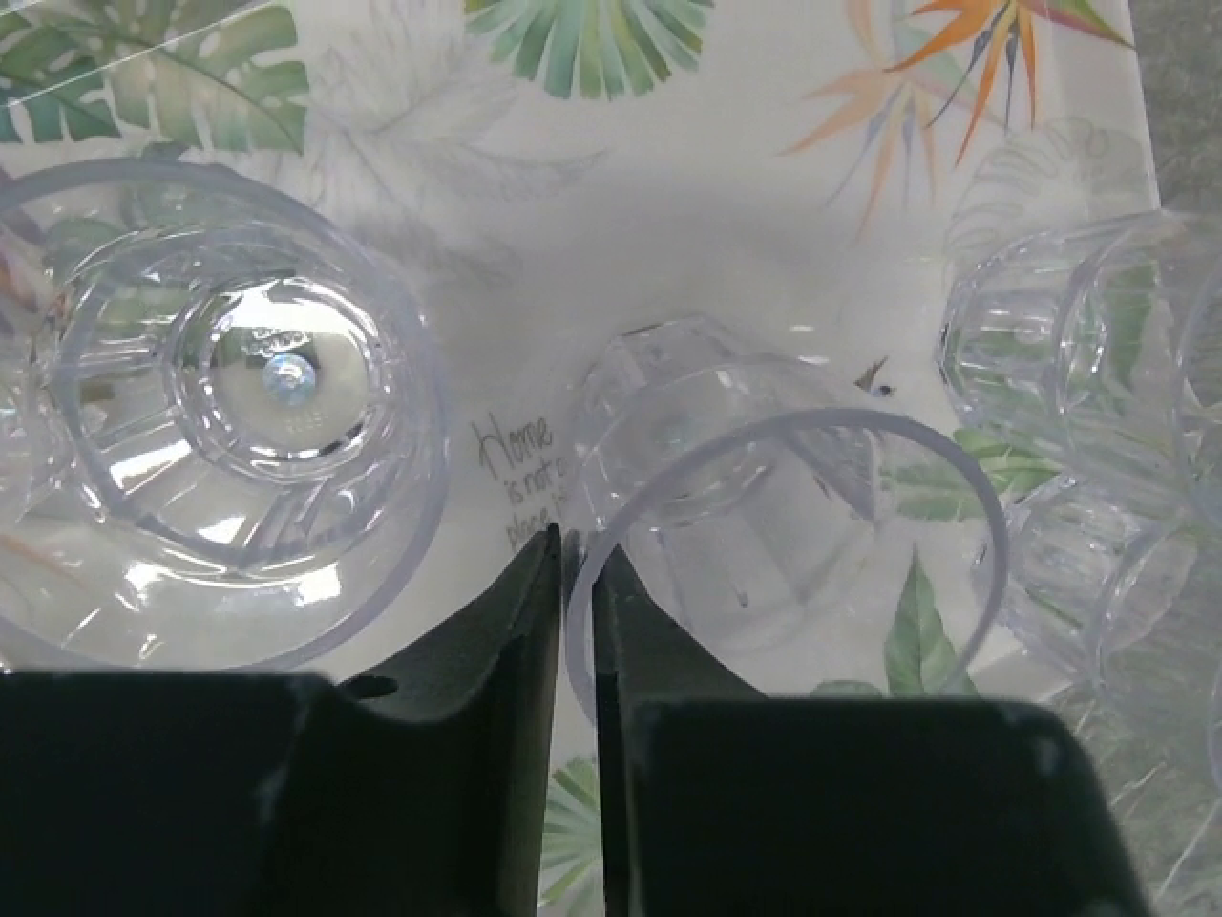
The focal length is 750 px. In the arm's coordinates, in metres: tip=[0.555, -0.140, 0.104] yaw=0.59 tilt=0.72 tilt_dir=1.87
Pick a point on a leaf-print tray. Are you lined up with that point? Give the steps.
Leaf-print tray: pixel (583, 170)
Spot straight below the gripper: (528, 475)
Gap right in the picture ≈ 0.015 m
Gap up in the picture ≈ 0.086 m
Picture right, in the arm's axes = (cos(yaw), sin(yaw)) = (cos(0.59), sin(0.59)) = (0.831, 0.556)
Picture up, in the arm's axes = (-sin(yaw), cos(yaw)) = (-0.556, 0.831)
Move = gap right × picture right + gap up × picture up = 0.015 × (0.831, 0.556) + 0.086 × (-0.556, 0.831) = (-0.035, 0.080) m
Goal = tip + move = (0.555, -0.140) + (-0.035, 0.080) = (0.520, -0.060) m
Distance to move = √((-0.035)² + 0.080²) = 0.087 m
Lined up (within 0.02 m)? 0.087 ≥ 0.02, so no
